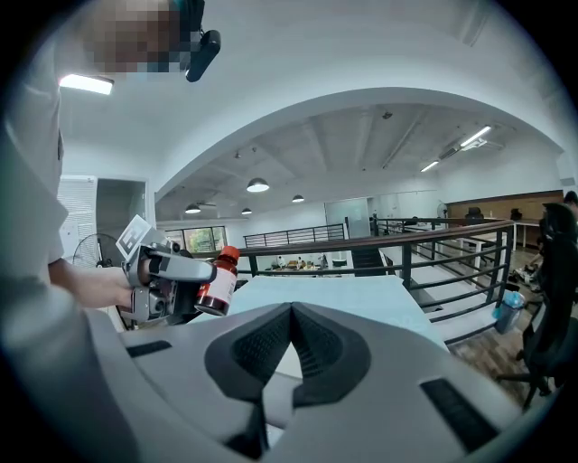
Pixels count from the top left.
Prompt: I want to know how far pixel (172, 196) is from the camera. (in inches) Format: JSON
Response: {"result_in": 161.0}

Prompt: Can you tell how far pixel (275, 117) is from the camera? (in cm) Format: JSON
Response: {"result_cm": 100.7}

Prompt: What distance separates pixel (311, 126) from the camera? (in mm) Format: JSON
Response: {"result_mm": 2919}

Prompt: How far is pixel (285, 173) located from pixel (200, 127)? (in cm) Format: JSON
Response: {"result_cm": 438.3}

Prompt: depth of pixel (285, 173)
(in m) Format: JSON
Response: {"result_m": 5.418}

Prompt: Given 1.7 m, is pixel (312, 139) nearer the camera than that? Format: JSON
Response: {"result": false}

